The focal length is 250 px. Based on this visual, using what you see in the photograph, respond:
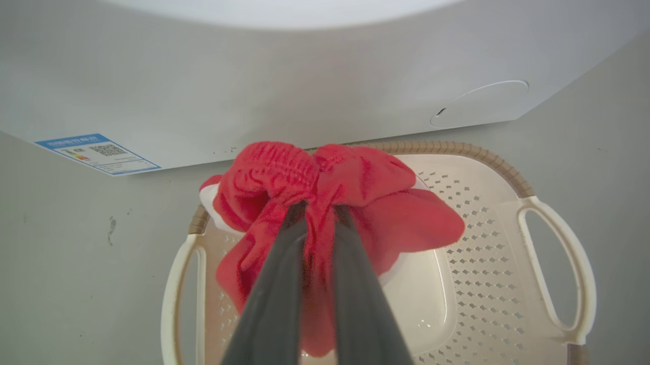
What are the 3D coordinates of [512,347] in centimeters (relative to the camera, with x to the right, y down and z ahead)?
(18.0, 16.3, 22.8)

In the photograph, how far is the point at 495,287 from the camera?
0.849ft

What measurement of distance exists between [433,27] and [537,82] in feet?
0.63

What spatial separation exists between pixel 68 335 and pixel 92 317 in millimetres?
39

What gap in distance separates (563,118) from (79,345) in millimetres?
812

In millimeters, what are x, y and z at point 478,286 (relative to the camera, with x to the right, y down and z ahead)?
(177, 127, 281)

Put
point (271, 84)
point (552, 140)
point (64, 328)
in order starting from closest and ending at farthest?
point (271, 84) → point (64, 328) → point (552, 140)

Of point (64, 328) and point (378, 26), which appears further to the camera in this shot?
point (64, 328)

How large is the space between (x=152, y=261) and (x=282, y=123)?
266mm

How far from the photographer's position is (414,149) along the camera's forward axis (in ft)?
0.75

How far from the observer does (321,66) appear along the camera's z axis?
0.20 metres

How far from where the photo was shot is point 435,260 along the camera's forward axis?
33.8cm

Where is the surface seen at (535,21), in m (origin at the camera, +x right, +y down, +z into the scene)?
(0.166, -0.121, 0.186)

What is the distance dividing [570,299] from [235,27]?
0.49 m

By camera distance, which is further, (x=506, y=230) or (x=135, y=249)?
(x=135, y=249)

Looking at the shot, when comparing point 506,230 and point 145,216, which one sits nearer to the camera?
point 506,230

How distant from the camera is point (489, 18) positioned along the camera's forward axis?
178 mm

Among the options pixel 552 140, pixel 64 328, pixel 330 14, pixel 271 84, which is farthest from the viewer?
pixel 552 140

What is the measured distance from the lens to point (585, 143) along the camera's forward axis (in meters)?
0.40

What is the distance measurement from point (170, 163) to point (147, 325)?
213mm

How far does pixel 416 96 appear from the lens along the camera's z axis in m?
0.27

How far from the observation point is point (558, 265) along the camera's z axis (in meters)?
0.34

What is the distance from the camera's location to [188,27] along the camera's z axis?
153mm
